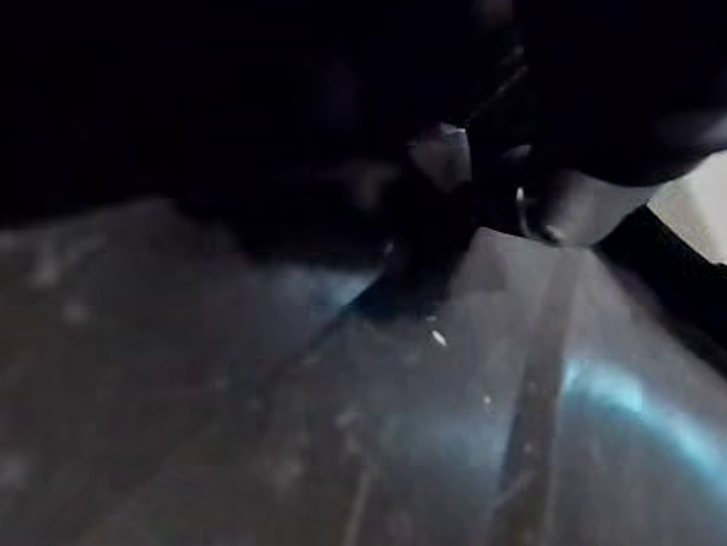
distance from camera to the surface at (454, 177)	4.2 inches
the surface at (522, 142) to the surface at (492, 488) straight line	2.3 inches
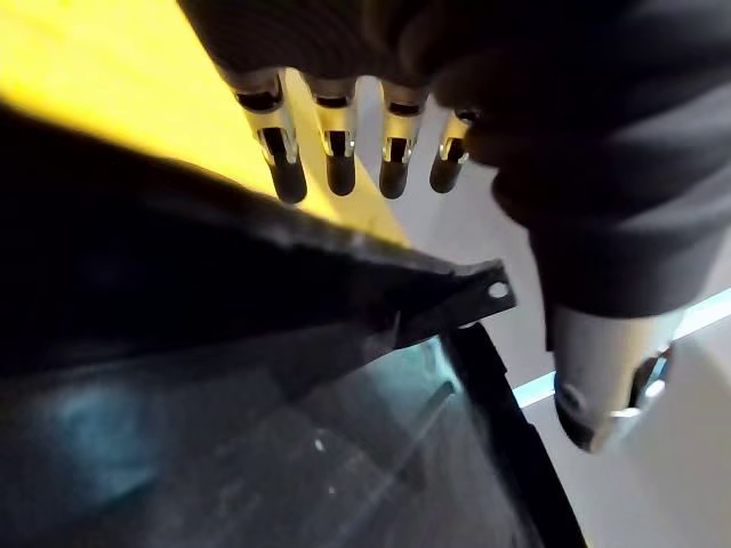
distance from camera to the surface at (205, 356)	2.9 inches
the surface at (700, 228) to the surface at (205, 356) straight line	3.4 inches
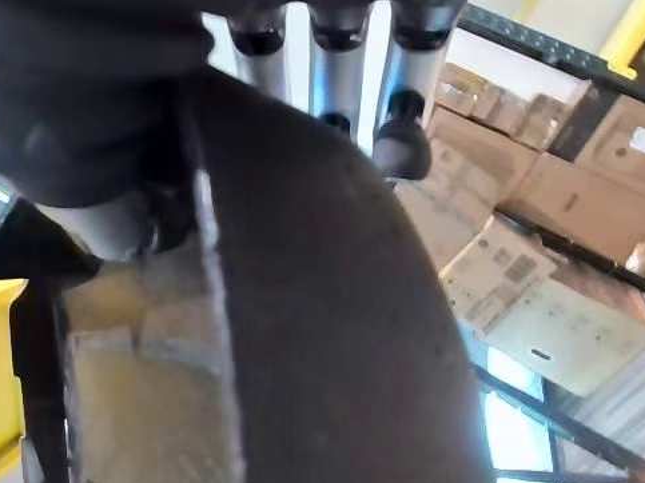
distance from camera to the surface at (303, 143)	2.7 inches
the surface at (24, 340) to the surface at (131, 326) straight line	3.2 inches
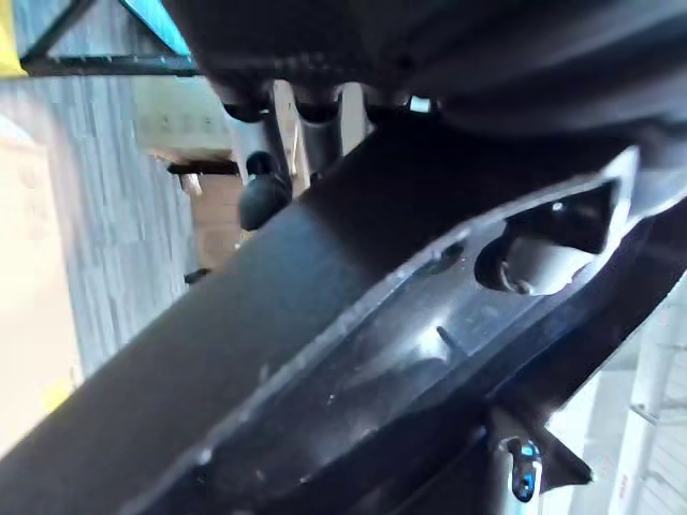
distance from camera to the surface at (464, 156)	2.6 inches
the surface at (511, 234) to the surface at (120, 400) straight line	3.8 inches
